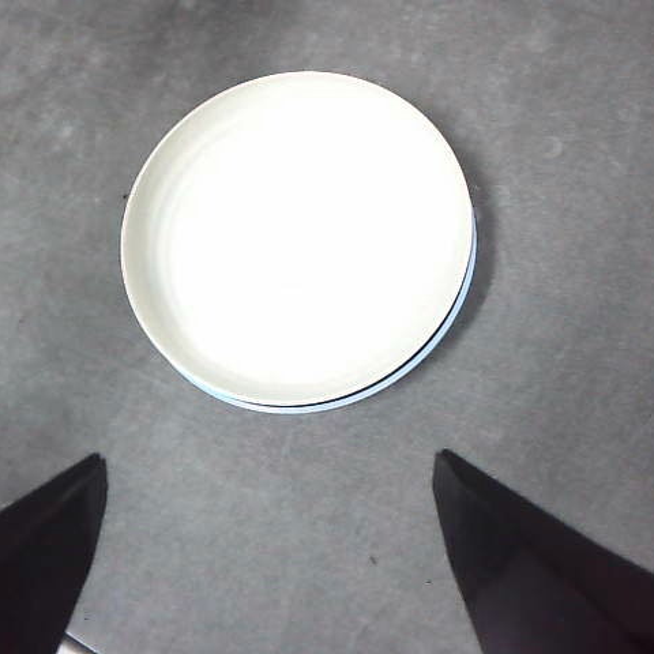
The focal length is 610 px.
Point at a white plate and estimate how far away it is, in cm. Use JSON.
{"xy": [297, 239], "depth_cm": 38.6}
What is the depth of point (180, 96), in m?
0.448
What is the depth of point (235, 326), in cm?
37.4
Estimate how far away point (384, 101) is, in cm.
37.2
